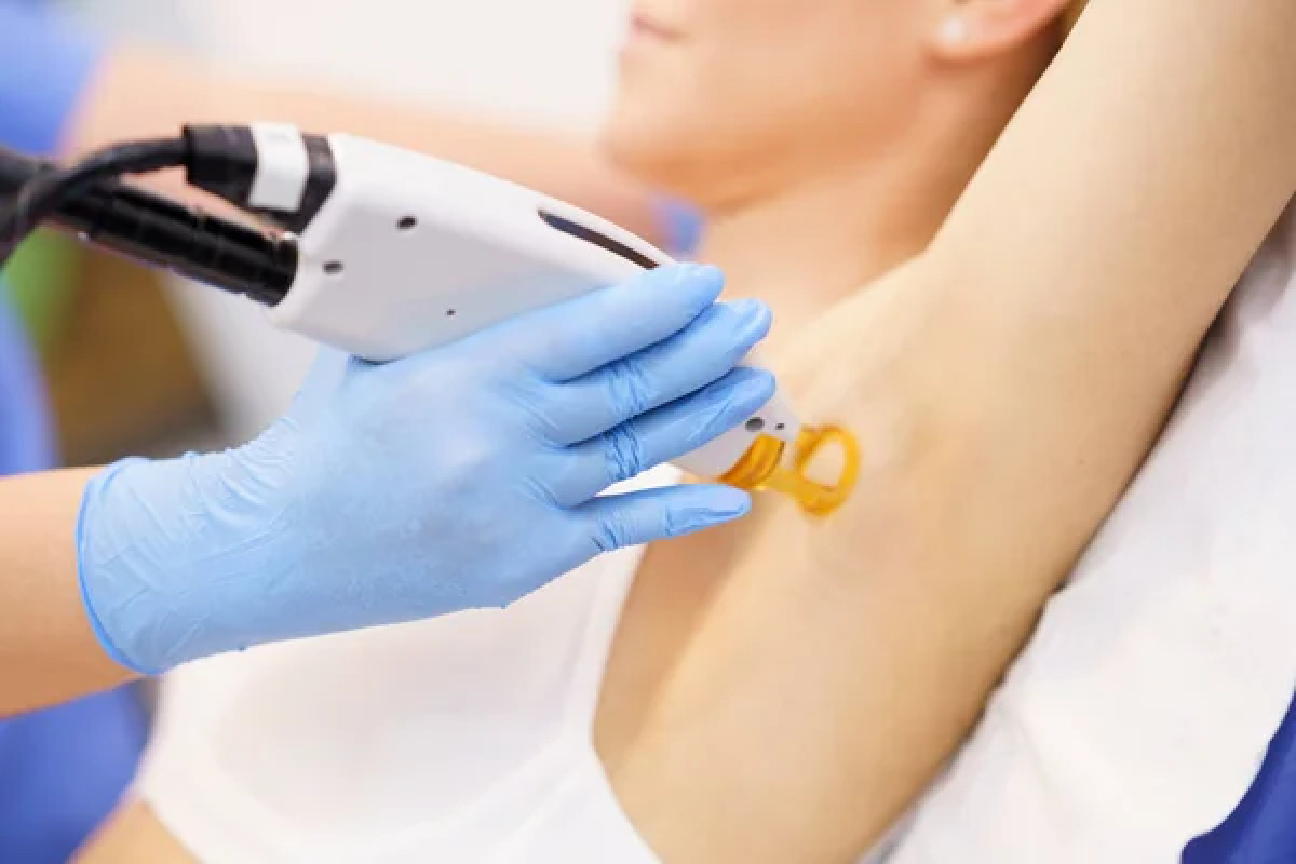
The estimate for the length of the blue nitrile glove at (428, 480) is 8.7 inches.
The breadth of the blue nitrile glove at (428, 480) is about 3.0 inches.
The blue nitrile glove at (428, 480) is at a depth of 24.0 inches.
